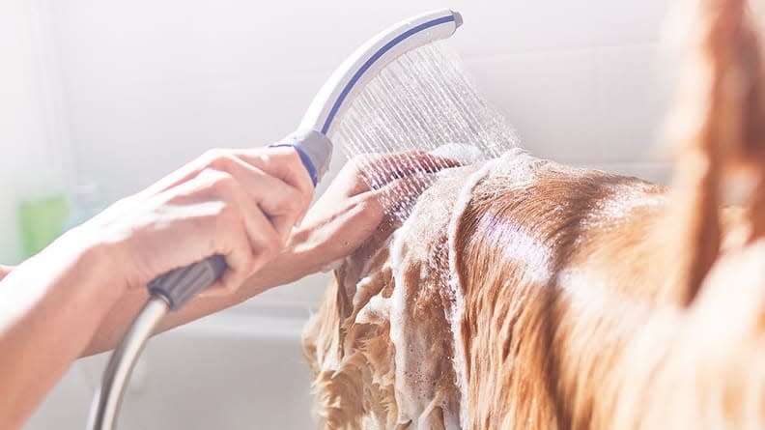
- The shower head nozzle at pixel (373,65) — depth, in mm? Number only.
= 710
